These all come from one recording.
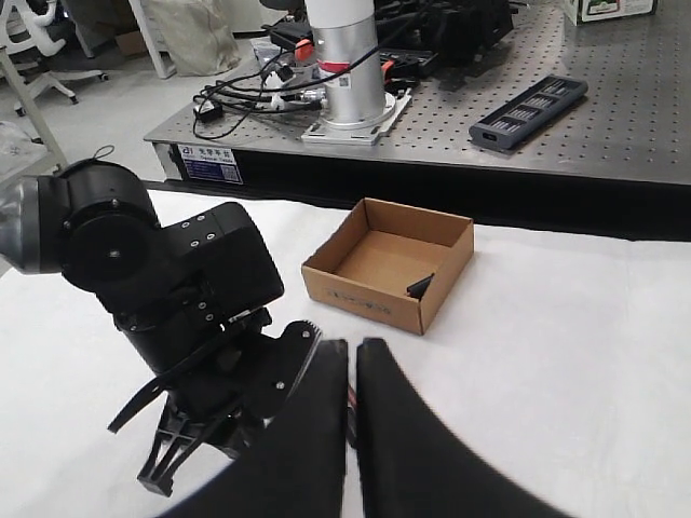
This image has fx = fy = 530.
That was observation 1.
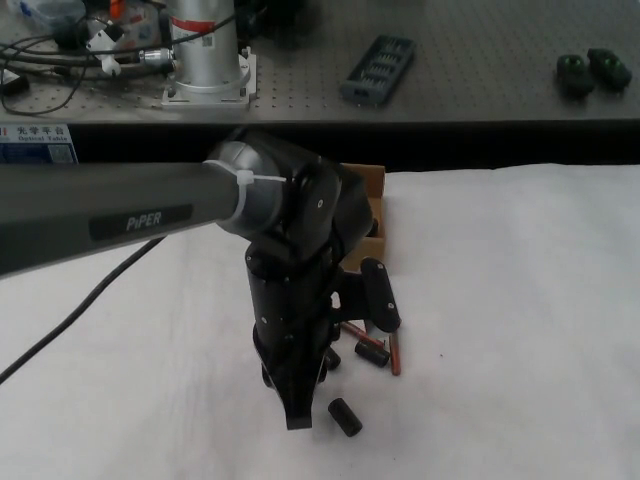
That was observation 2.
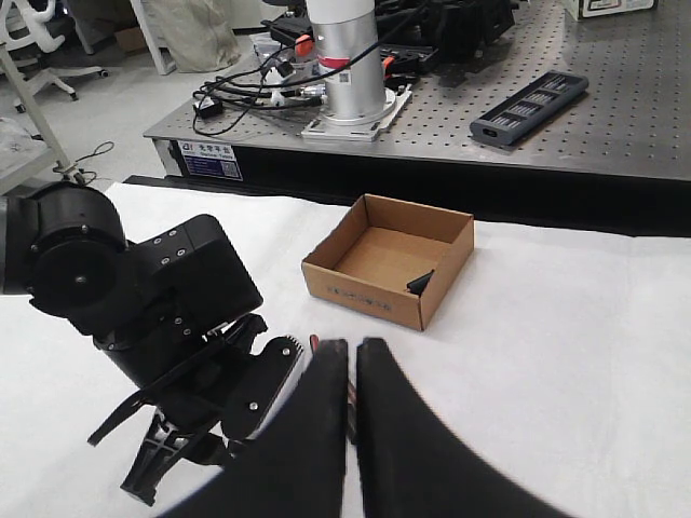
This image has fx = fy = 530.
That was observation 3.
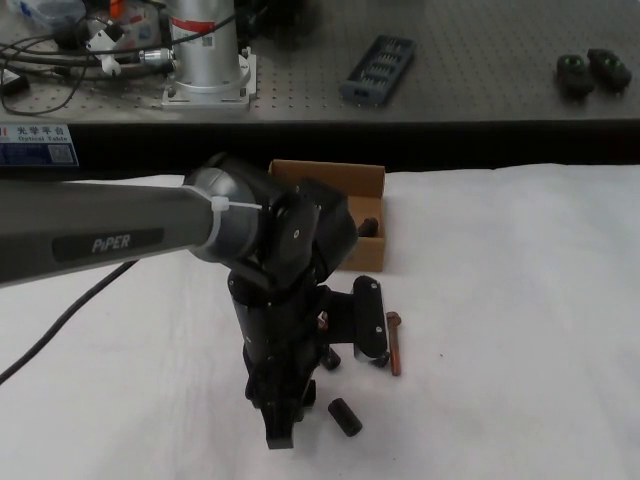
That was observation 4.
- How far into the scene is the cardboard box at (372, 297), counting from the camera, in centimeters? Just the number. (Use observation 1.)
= 55.0
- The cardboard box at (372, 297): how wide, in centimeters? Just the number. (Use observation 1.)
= 15.8
